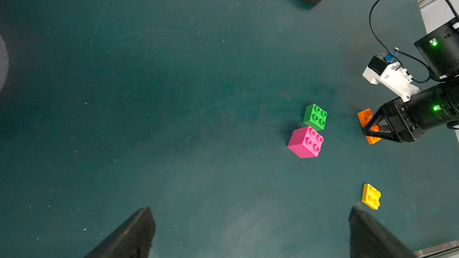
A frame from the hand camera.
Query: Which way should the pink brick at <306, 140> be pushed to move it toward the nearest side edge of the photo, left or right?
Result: right
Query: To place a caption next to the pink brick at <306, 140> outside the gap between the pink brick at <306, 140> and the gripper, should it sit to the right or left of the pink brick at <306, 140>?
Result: right
